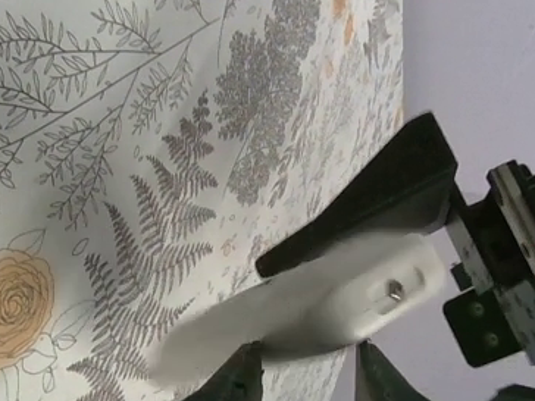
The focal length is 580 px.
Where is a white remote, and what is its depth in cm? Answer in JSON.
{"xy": [324, 306], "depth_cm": 14.6}
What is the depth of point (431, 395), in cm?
77.6
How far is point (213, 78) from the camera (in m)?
0.28
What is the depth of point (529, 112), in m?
0.71
